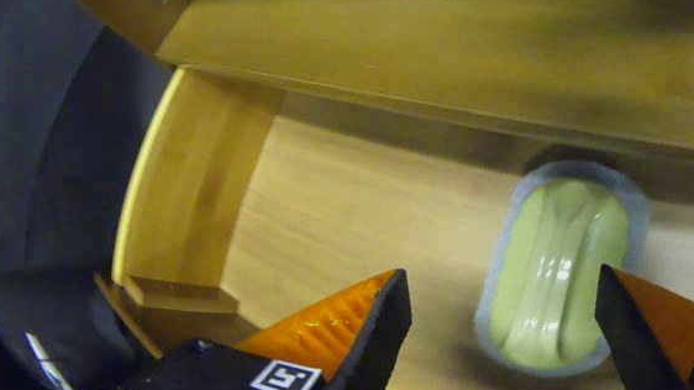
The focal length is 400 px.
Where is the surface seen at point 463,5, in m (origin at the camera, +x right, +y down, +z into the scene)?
(0.038, -0.077, 0.125)

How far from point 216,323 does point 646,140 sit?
0.31m

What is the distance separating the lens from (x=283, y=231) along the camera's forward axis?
31.4cm

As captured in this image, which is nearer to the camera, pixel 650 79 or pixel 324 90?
pixel 650 79

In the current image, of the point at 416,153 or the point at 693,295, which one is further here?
the point at 416,153

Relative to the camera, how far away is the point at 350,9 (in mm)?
157

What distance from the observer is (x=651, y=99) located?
8.3 cm

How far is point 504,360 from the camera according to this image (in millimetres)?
202

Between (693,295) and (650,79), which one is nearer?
(650,79)

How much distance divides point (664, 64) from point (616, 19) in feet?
0.08

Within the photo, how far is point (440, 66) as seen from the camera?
0.406ft

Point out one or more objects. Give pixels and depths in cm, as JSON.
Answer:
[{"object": "wooden countertop", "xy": [571, 4], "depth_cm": 10.2}, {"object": "open drawer", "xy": [201, 175], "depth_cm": 30.0}]

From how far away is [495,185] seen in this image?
230mm

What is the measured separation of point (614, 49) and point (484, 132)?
15.1 centimetres

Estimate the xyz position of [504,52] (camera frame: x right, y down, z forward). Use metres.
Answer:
(0.048, -0.051, 0.112)

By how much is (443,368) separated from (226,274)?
0.20 m

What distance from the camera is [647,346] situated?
7.6 centimetres

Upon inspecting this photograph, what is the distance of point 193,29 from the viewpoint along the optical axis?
0.776 ft
